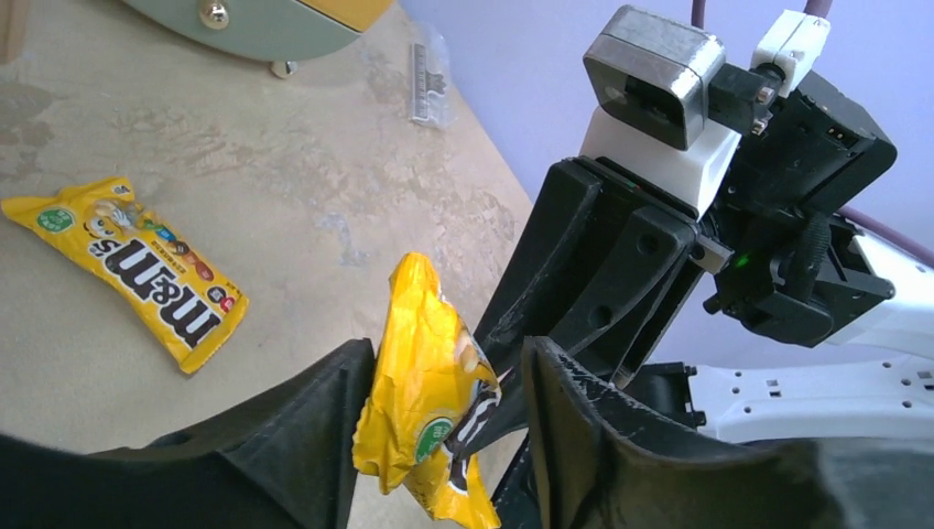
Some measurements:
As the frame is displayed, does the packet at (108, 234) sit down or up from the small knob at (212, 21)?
down
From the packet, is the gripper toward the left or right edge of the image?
right
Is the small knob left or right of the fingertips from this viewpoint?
left
